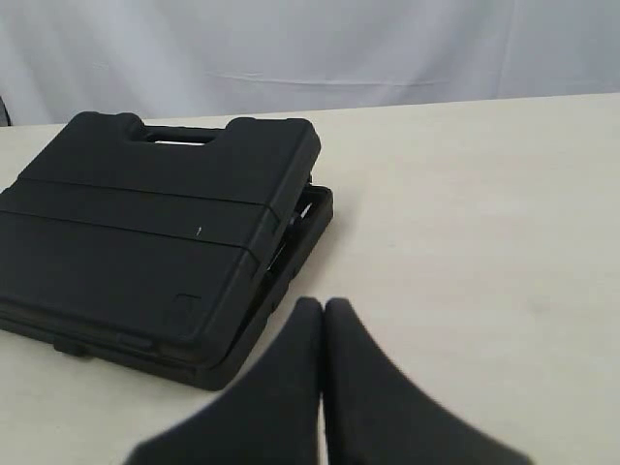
From the look of it, pixel (322, 275) is 39 centimetres from the camera.
From the lens, pixel (619, 269) is about 35 centimetres away.
From the look of it, pixel (40, 314) is 33 centimetres from the camera.
Along the camera's viewing axis, pixel (540, 402) is 28 centimetres out.
The distance from the camera to pixel (483, 115) is 58 centimetres.
The vector from pixel (540, 402) to pixel (619, 223) has a length of 19 centimetres.
The picture puts pixel (619, 223) at a depth of 39 centimetres.
